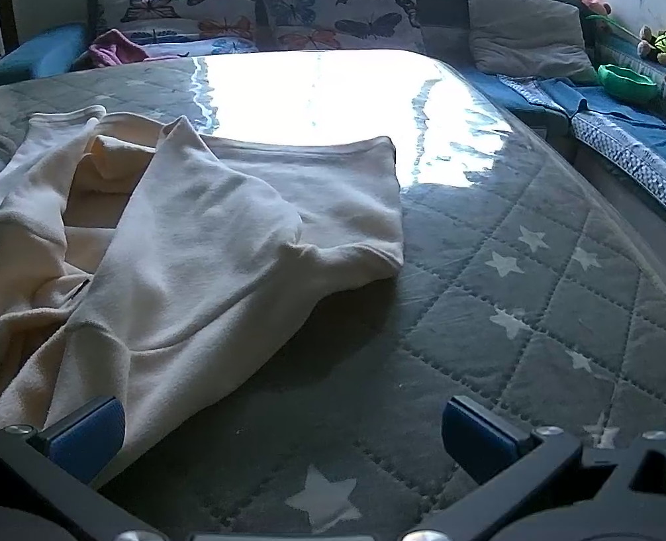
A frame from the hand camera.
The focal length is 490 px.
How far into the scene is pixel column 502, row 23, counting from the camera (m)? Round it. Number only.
1.85
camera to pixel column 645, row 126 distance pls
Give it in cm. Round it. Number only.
147
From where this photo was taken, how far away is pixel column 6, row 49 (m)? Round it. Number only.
1.67
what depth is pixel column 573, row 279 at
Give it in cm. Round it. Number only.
26
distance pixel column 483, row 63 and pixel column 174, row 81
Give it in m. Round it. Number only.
1.68
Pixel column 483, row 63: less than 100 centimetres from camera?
Nope
